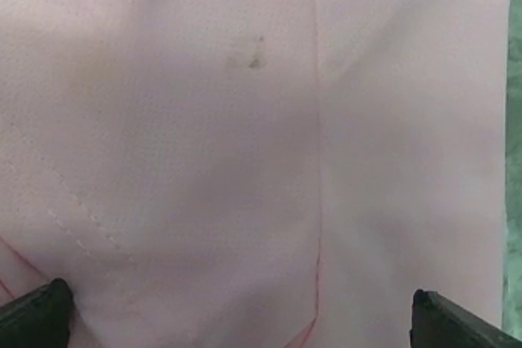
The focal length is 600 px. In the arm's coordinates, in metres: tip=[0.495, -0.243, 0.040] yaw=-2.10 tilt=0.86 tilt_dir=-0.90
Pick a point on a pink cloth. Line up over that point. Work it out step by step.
Pink cloth: pixel (196, 88)
Going straight down, the gripper lands at: (223, 292)
Offset right in the image ~ -0.007 m
Offset up in the image ~ 0.053 m
Image right, in the arm's axes = (cos(yaw), sin(yaw)) = (cos(-2.10), sin(-2.10)) = (-0.505, -0.863)
Image up, in the arm's axes = (-sin(yaw), cos(yaw)) = (0.863, -0.505)
Move = offset right * image right + offset up * image up = -0.007 * (-0.505, -0.863) + 0.053 * (0.863, -0.505) = (0.049, -0.021) m
Goal = tip + move = (0.495, -0.243) + (0.049, -0.021) = (0.544, -0.264) m
Length of the move = sqrt(0.049**2 + (-0.021)**2) = 0.053 m
Lined up before the move (within 0.02 m)? 0.053 >= 0.02, so no
